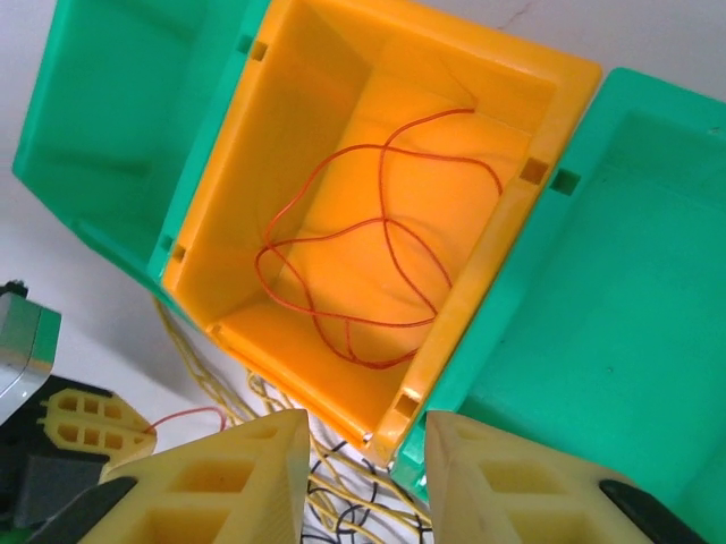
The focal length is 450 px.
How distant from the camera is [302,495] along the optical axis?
86 mm

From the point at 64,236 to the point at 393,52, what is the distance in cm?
29.2

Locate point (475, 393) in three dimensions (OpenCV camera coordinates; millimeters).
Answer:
(57, 60, 220)

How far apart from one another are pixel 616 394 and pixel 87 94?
304 millimetres

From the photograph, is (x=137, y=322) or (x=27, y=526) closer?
(x=27, y=526)

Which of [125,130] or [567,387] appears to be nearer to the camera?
[567,387]

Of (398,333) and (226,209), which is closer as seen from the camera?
(226,209)

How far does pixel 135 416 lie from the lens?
0.26 metres

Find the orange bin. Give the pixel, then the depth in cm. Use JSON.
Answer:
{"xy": [477, 79], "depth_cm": 16.7}

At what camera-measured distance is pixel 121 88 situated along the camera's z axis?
25.2 cm

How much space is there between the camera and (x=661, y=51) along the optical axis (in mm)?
186

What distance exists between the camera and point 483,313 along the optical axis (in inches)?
5.63

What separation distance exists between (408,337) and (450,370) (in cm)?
8.5

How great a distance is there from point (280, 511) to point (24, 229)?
39.5 centimetres

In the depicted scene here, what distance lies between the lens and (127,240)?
263mm

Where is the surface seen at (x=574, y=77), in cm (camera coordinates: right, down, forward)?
(6.3, -5.7, 13.0)

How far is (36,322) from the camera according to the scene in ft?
0.61

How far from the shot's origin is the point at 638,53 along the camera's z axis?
0.19 meters
